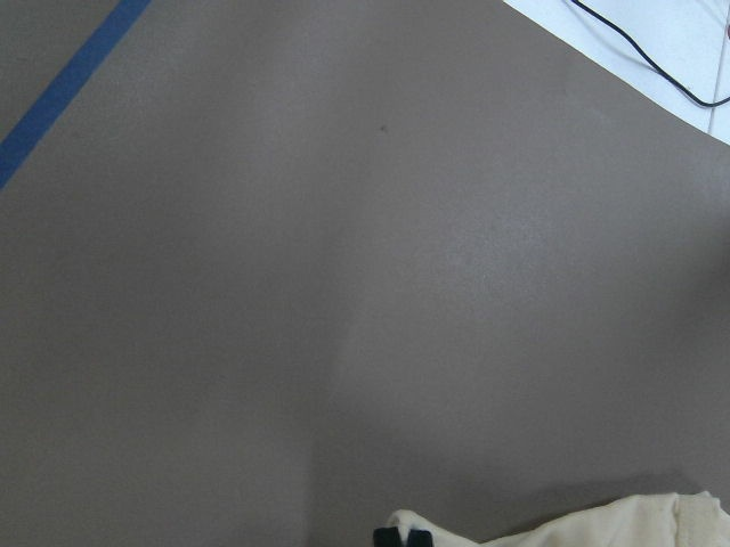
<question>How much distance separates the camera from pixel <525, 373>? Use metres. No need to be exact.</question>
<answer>Looks like 0.24 metres.</answer>
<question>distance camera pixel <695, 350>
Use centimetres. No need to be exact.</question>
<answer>Roughly 28 centimetres from the viewpoint.</answer>
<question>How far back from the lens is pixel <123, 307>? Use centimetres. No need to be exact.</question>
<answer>20 centimetres, roughly.</answer>
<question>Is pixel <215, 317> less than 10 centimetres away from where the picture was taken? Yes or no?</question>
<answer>no</answer>
